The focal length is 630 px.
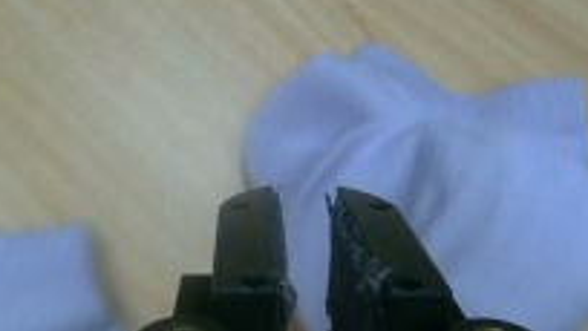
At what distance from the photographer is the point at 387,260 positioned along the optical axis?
0.079 metres

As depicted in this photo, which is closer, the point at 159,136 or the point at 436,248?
the point at 436,248

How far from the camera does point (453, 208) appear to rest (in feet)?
0.499

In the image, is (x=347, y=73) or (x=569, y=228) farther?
(x=347, y=73)

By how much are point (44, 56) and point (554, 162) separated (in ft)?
0.487

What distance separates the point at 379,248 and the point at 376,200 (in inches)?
0.81

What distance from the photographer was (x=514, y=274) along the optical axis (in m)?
0.150

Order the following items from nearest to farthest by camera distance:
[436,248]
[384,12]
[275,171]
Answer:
[436,248] < [275,171] < [384,12]

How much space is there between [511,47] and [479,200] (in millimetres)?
83

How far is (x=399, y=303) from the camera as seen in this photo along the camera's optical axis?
71 millimetres

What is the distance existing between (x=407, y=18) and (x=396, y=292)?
161 mm

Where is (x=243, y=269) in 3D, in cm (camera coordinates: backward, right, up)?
(-7.6, -0.6, -1.3)

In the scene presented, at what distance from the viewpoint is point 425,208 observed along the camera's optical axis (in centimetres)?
15.5

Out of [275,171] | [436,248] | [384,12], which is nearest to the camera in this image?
[436,248]

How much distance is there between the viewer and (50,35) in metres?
0.194

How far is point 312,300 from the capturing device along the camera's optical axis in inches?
6.09

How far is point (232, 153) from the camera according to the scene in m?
0.183

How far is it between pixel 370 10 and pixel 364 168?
70 mm

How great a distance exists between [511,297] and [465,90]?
79mm

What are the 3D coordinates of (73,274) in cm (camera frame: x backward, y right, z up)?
(-14.7, -5.4, -2.7)

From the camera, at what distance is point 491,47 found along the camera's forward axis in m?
0.216

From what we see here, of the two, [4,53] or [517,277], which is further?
[4,53]

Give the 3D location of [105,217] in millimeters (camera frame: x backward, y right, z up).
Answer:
(-168, -52, -14)
